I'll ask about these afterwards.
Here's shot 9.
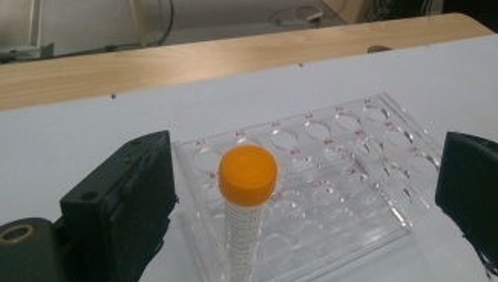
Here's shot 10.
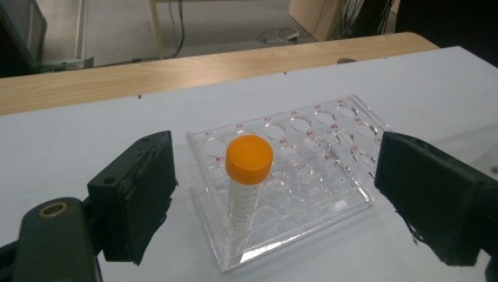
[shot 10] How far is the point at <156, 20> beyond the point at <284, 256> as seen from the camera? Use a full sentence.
The extra depth of the point at <156, 20> over the point at <284, 256> is 121.9 cm.

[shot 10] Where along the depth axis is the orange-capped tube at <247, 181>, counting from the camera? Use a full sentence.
Relative to the camera, the orange-capped tube at <247, 181> sits at a depth of 11.2 cm.

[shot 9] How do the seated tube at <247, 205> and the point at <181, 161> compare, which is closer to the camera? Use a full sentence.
Comparing the seated tube at <247, 205> with the point at <181, 161>, the nearer to the camera is the seated tube at <247, 205>.

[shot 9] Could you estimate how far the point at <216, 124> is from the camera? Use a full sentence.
Looking through the camera, the point at <216, 124> is about 30.4 cm away.

